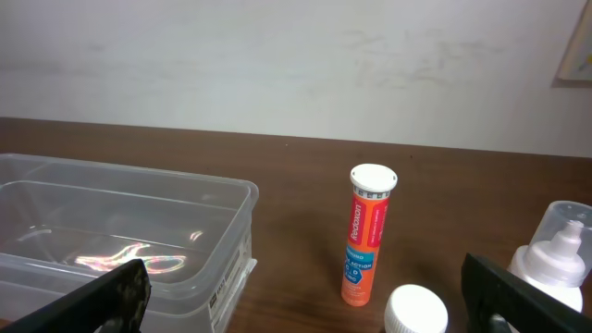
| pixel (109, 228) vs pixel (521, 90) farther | pixel (521, 90) |
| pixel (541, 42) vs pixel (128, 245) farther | pixel (541, 42) |
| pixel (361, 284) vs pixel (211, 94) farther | pixel (211, 94) |
